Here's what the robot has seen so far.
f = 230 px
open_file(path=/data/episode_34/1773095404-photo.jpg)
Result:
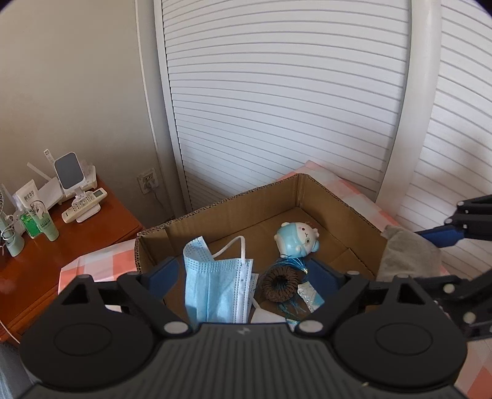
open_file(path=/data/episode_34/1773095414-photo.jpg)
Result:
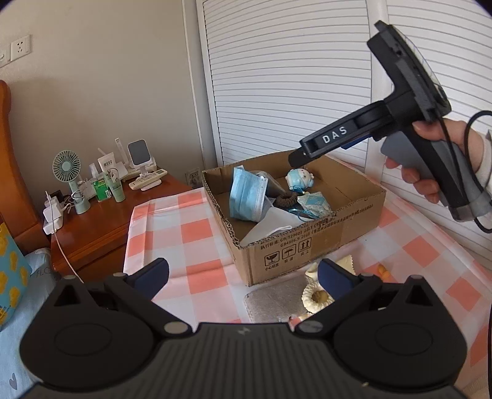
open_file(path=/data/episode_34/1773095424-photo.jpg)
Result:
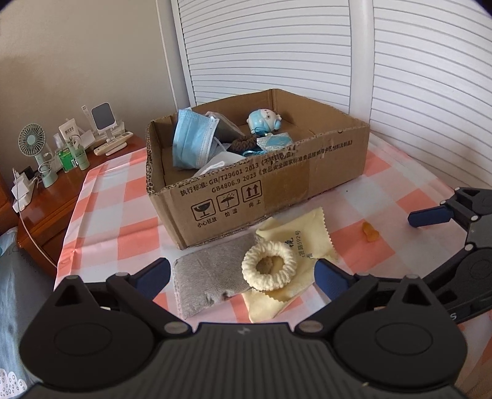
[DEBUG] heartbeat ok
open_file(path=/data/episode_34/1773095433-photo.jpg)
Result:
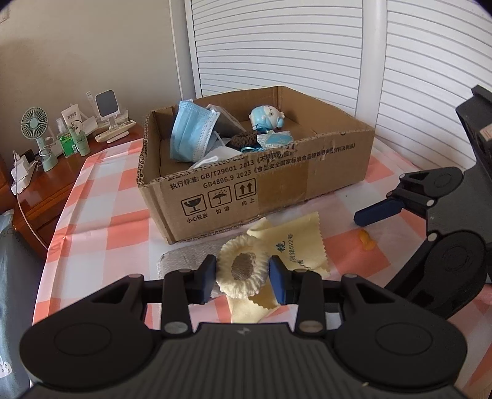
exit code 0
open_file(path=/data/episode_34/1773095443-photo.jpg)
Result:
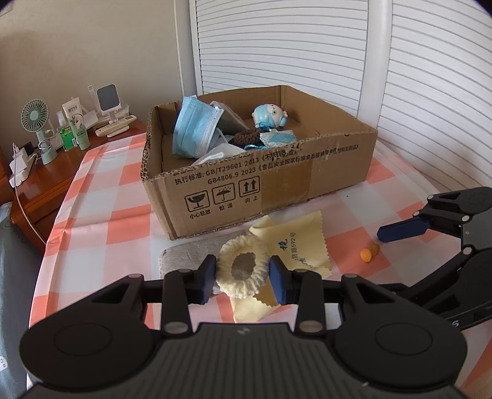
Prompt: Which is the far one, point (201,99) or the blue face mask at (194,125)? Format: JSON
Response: {"result": "point (201,99)"}

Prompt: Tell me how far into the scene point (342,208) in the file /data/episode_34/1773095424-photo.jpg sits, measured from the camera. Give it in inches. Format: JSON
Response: {"result_in": 9.8}

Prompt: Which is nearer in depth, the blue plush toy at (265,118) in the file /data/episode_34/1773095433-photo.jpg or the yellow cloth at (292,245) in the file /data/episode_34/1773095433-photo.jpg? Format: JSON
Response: {"result": "yellow cloth"}

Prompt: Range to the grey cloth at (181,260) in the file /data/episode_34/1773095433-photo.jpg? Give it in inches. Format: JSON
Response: {"result_in": 7.4}

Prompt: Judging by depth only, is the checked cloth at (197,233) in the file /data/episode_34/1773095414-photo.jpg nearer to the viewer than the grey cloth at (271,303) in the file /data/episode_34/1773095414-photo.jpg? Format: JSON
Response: {"result": false}

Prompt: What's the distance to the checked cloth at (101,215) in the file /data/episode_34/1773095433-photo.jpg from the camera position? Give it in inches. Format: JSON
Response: {"result_in": 10.3}

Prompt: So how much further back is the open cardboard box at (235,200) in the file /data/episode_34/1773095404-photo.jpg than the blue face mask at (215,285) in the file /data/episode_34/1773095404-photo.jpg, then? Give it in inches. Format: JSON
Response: {"result_in": 3.5}

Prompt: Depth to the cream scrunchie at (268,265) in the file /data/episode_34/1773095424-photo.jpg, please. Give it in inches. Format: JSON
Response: {"result_in": 7.4}

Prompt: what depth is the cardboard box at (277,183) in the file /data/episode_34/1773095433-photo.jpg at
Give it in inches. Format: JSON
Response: {"result_in": 8.5}

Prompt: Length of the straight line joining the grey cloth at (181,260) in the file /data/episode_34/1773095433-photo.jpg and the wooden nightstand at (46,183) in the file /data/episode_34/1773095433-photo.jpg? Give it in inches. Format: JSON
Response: {"result_in": 22.5}

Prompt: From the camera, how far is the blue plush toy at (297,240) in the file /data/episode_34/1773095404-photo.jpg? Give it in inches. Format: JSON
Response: {"result_in": 10.3}

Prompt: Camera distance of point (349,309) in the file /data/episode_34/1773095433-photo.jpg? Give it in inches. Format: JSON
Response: {"result_in": 2.9}

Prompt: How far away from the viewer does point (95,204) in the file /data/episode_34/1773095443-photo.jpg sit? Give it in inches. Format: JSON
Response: {"result_in": 10.5}

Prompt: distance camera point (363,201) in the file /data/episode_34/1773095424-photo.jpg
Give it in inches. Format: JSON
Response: {"result_in": 9.8}

